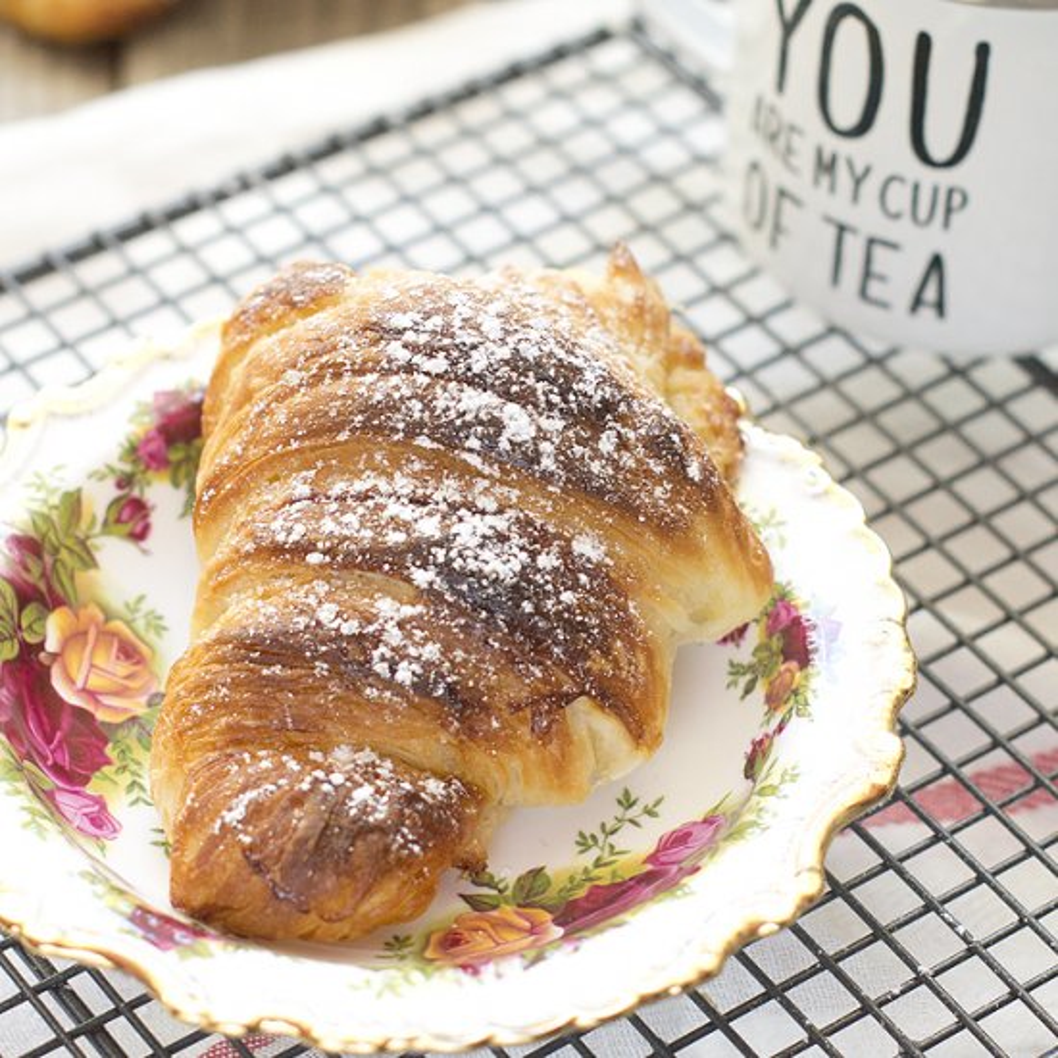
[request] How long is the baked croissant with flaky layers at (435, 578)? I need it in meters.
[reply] 0.125 m
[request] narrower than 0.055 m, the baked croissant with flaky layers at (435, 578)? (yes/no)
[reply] no
